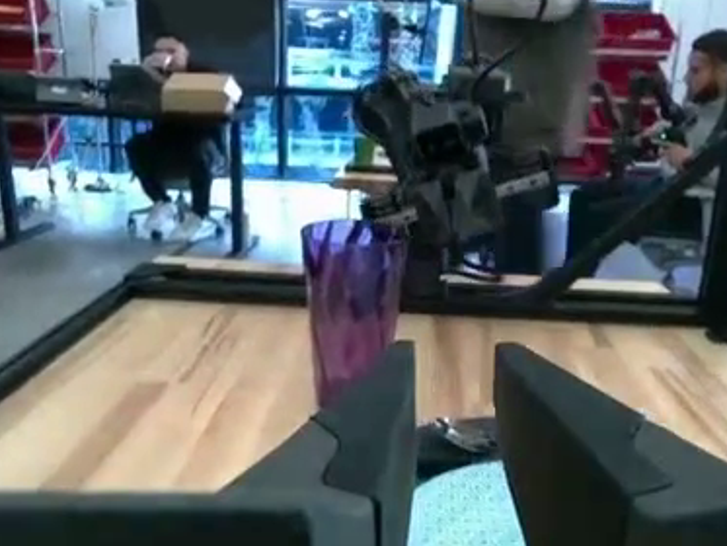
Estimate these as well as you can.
Prompt: Give the depth of the spot at pixel (32, 299) relative to the camera.
Response: 3.0 m

Prompt: depth check: the spot at pixel (648, 127) vs the spot at pixel (550, 394), which is farther
Response: the spot at pixel (648, 127)

Prompt: depth from camera for the spot at pixel (669, 412)
Response: 0.6 m

Prompt: Distance of the spot at pixel (581, 194) from the lens?
Response: 2.2 m

